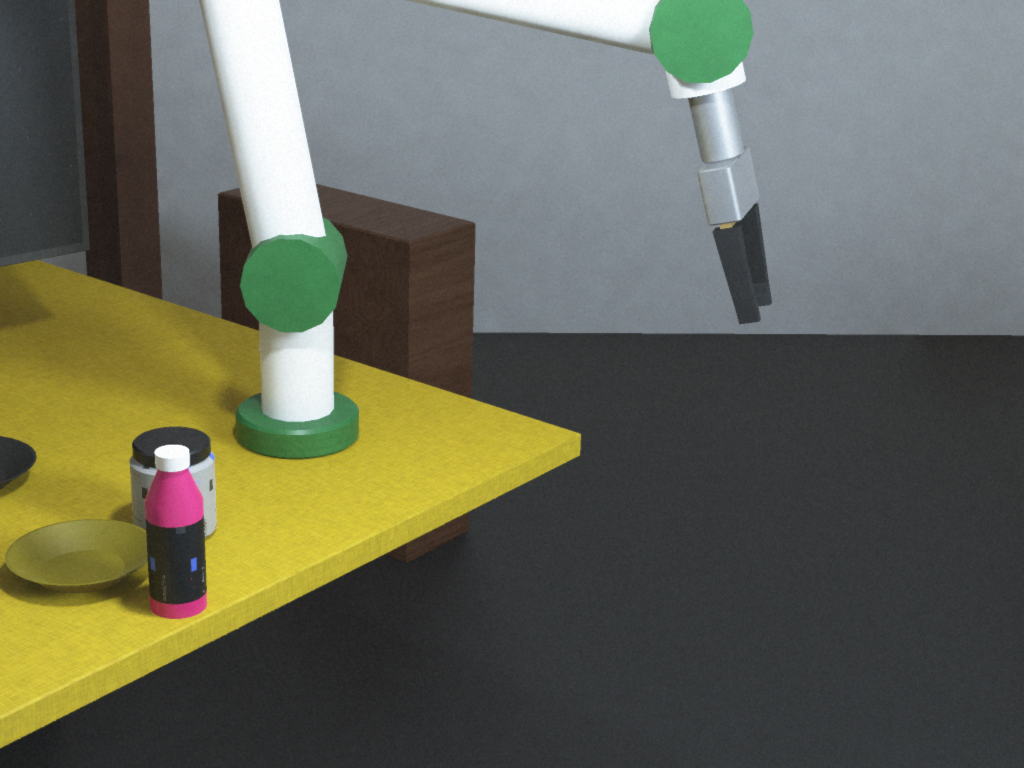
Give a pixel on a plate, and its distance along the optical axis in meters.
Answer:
(79, 554), 1.626 meters

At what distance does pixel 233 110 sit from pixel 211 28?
86 mm

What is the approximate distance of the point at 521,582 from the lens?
129.30 inches

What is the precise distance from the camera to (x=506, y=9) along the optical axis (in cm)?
174.0

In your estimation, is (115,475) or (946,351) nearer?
(115,475)

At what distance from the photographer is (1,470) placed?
5.917 feet

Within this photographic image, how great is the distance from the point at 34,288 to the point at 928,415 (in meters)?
2.484

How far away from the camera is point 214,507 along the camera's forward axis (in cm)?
167.4

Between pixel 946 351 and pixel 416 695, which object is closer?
pixel 416 695

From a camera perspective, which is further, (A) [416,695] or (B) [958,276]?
(B) [958,276]

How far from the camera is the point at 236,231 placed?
338.9 cm

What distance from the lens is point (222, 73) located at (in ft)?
5.729

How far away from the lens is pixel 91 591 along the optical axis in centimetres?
156.4

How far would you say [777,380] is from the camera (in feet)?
14.372

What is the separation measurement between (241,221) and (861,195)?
6.395 feet

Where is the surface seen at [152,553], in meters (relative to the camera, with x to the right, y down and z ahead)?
(-0.322, 0.152, 1.506)

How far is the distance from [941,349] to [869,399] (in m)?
0.488

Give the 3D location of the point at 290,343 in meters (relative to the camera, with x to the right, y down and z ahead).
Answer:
(-0.243, -0.044, 1.844)
